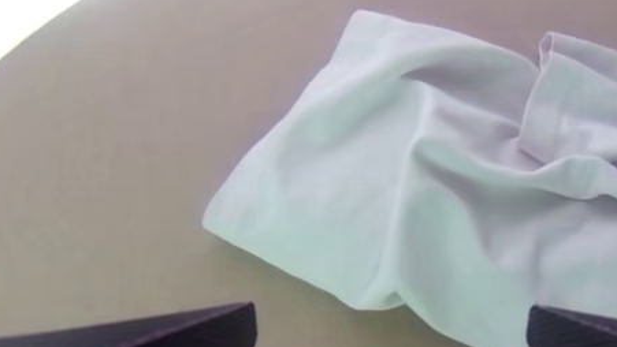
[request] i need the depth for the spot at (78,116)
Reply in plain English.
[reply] 37.1 cm.
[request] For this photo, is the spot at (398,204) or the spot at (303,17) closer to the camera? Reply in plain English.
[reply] It looks like the spot at (398,204) is nearer.
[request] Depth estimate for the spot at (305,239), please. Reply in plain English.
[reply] Around 28.3 cm.
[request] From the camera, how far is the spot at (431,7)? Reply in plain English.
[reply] Approximately 36.1 cm.
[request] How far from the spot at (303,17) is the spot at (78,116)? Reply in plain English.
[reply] Roughly 20.7 cm.
